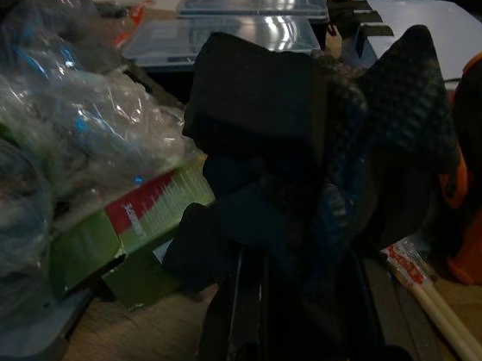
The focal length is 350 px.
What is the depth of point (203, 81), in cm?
7.9
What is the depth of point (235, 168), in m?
0.087
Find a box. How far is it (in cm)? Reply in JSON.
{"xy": [112, 245], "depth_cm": 14.5}
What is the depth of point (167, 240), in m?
0.150
